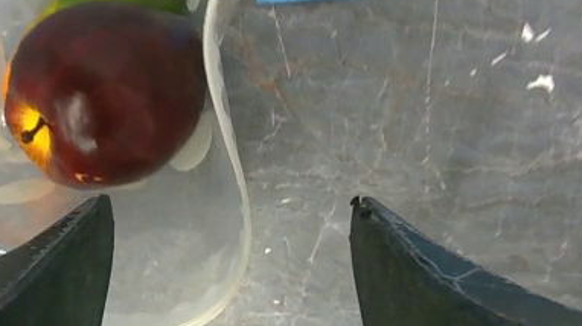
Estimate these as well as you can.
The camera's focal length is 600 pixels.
What's the sideways correction so the jaws line up with the glossy dark red apple in cm?
Answer:
4.7 cm to the left.
what's the forward distance to the glossy dark red apple from the fingertips along the gripper's axis
I need it in cm.
Answer:
7.4 cm.
